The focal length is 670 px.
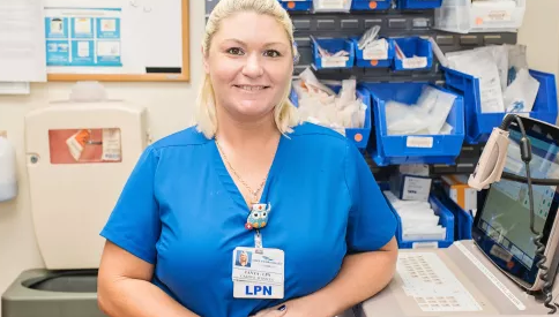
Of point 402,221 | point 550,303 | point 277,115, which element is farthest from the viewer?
point 402,221

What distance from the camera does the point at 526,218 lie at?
1.45m

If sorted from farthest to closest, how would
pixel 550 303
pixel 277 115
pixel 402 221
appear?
pixel 402 221, pixel 277 115, pixel 550 303

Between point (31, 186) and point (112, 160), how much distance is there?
0.32m

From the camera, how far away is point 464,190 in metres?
2.45

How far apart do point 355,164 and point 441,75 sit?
1.14 m

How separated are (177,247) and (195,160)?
0.21 metres

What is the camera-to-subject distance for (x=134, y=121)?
246cm

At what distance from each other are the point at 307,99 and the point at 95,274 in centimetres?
109

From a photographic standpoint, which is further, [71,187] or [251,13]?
[71,187]

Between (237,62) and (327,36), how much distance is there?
1.13 meters

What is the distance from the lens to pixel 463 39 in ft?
8.46

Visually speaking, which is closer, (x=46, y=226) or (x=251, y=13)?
(x=251, y=13)

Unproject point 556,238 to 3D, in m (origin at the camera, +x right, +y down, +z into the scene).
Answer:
(0.55, 0.16, 1.35)

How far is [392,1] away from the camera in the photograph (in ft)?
8.26

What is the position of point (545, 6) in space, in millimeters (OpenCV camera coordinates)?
(1026, -587, 2575)

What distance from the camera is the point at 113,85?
262 centimetres

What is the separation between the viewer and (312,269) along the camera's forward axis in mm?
1486

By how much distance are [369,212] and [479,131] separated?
32.5 inches

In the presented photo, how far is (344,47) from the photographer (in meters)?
2.48

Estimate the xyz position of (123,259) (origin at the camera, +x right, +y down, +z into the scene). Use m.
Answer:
(-0.35, 0.23, 1.51)

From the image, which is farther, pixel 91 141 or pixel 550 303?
pixel 91 141

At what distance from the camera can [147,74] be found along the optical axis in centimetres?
261
